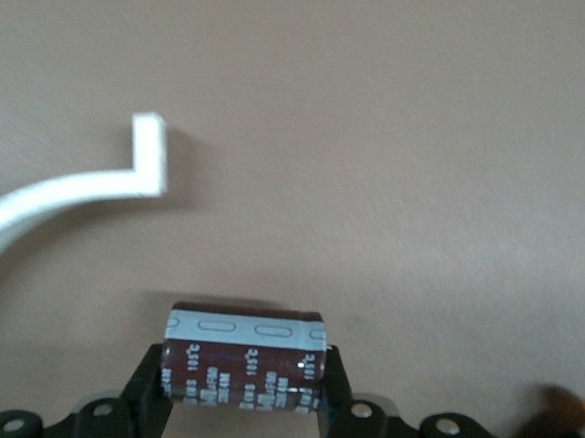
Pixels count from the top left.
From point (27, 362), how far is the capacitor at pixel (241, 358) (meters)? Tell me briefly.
About 0.082 m.
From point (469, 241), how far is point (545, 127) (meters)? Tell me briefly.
About 0.054 m.
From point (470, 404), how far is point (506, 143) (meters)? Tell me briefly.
About 0.098 m.
